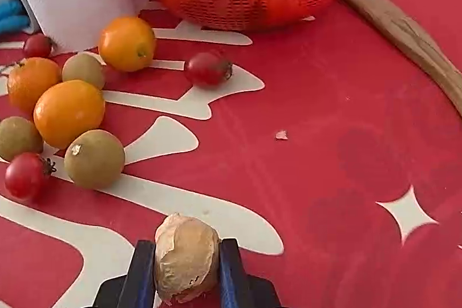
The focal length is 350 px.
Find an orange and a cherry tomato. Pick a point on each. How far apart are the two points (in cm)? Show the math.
Orange: at (71, 108), depth ≈ 14.6 cm
Cherry tomato: at (207, 69), depth ≈ 15.8 cm
Gap across the image ≈ 6.3 cm
Depth gap = 15.8 − 14.6 = 1.2 cm
Straight-line distance = √(gap across the image² + depth gap²) = √(6.3² + 1.2²) = 6.4 cm
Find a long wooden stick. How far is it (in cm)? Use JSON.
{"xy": [388, 12], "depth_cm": 17.7}
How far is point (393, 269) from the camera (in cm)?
10.3
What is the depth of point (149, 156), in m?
0.151
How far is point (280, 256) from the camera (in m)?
0.116
